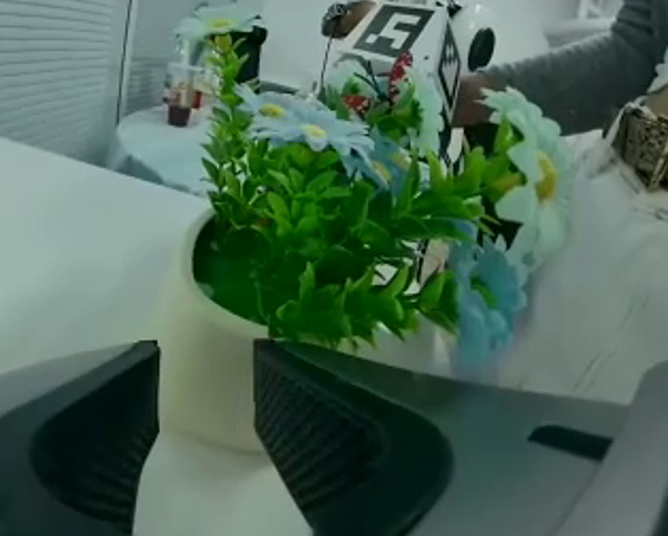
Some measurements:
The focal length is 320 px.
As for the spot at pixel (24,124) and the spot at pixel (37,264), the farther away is the spot at pixel (24,124).
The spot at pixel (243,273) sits 14.1cm from the camera.
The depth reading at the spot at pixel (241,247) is 14.2cm.
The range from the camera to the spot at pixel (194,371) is 12.6cm.
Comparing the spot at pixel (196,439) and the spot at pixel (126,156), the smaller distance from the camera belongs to the spot at pixel (196,439).
